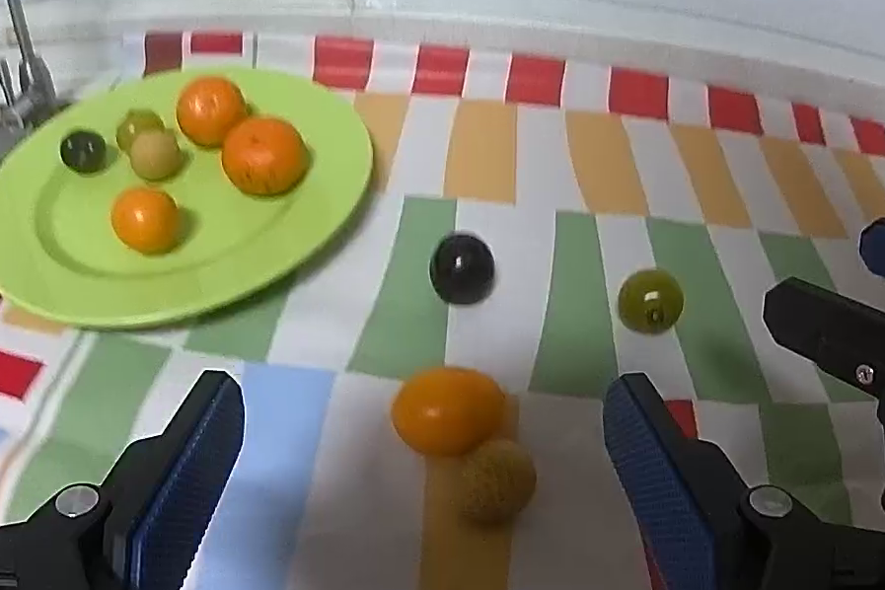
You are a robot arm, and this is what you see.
If the robot must leave behind whichever item appears nearer the bottom of the photo, which of the olive-green fruit at (651, 302) or the small yellow fruit at (494, 479) does it take?
=> the olive-green fruit
Turned upside down by a half turn, would the image show the checked cloth at (253, 500) in its left half?
=> no
If the arm was aimed at the black fruit at (464, 268) but stopped at the olive-green fruit at (651, 302), on which side of its target did it miss, right or left?
=> right
